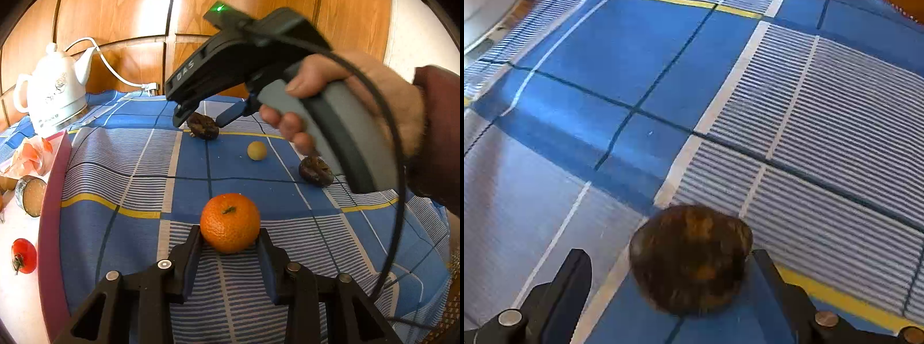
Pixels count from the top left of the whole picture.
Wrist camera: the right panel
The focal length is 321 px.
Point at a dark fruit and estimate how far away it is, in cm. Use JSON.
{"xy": [691, 257], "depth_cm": 11.8}
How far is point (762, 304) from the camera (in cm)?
9.5
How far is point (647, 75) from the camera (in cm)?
19.7
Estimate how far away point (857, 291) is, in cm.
11.8
